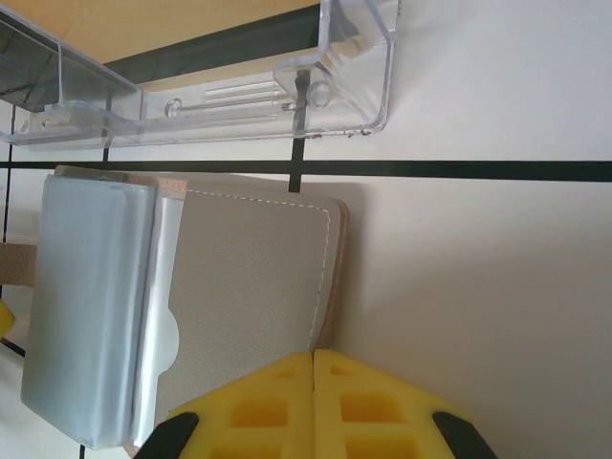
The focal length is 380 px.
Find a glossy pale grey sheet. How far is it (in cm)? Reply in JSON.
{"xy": [77, 384], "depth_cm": 13.6}
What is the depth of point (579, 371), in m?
0.071
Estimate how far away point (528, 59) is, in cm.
7.6
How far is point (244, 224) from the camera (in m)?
0.106
